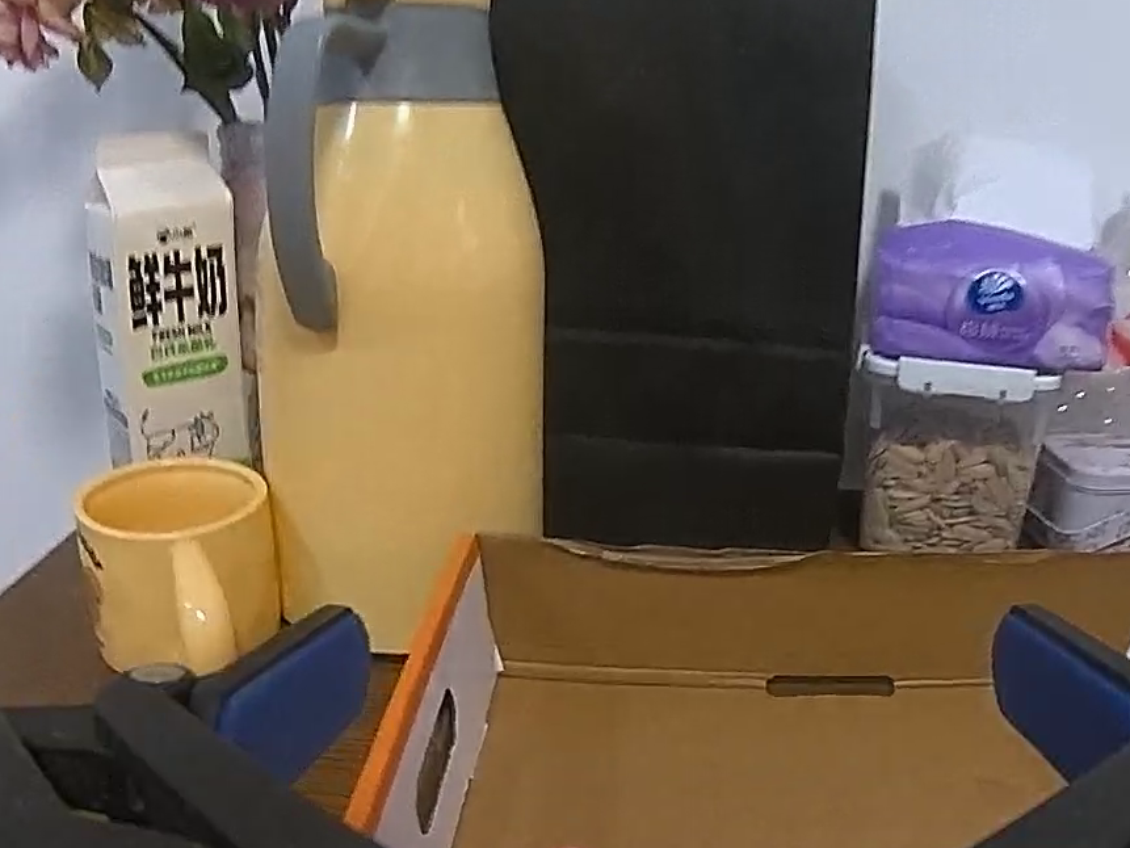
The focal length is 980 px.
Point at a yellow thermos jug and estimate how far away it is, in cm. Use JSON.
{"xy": [402, 261], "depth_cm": 39.3}
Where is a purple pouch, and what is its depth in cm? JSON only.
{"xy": [956, 292], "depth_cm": 52.6}
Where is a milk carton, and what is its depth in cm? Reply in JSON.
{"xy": [162, 250], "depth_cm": 46.6}
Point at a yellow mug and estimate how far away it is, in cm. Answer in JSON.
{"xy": [176, 540], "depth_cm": 36.6}
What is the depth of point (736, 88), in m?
0.52
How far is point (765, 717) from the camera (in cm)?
40.8
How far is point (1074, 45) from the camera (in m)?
0.62
